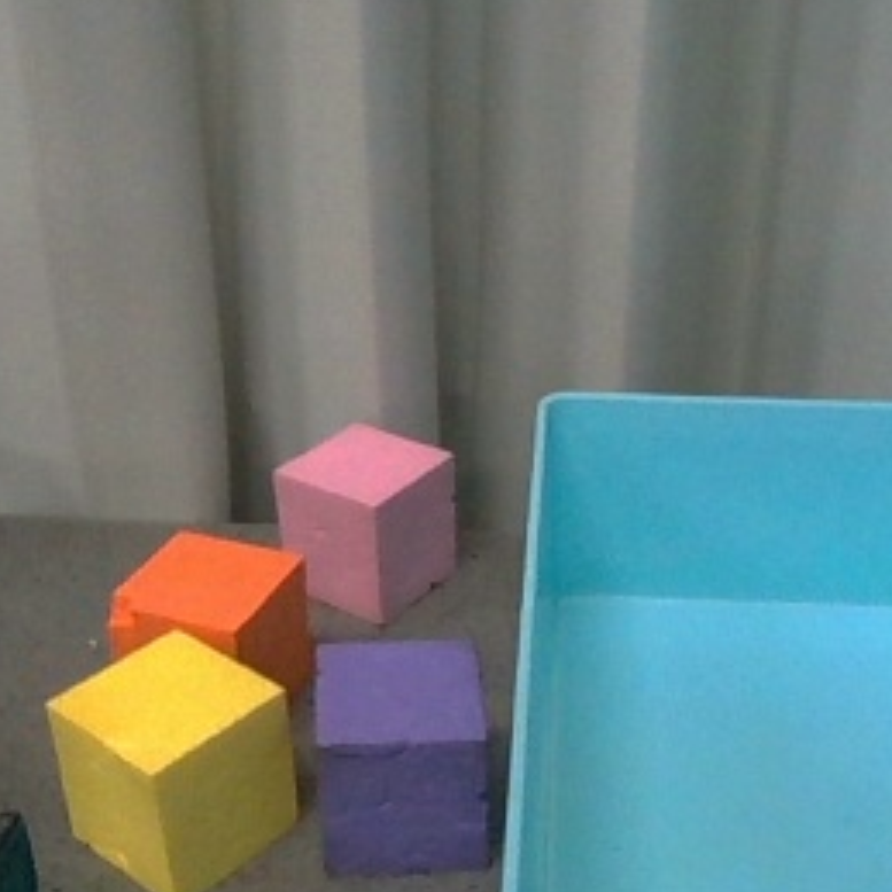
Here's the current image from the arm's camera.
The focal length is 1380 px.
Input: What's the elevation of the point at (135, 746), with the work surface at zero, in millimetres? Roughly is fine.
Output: About 64 millimetres
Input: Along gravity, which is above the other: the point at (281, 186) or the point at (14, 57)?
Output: The point at (14, 57)
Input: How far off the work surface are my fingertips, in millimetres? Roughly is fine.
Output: About 276 millimetres
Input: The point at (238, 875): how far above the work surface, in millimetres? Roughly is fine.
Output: About 0 millimetres
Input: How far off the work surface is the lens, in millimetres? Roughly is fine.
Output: About 345 millimetres
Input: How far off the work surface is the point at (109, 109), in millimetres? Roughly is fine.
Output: About 213 millimetres
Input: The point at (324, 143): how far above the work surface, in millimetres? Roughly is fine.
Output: About 197 millimetres
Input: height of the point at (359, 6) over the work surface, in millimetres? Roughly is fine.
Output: About 258 millimetres
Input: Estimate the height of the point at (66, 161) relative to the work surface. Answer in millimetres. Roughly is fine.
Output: About 190 millimetres
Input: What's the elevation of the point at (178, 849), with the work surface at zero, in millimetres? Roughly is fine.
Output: About 26 millimetres
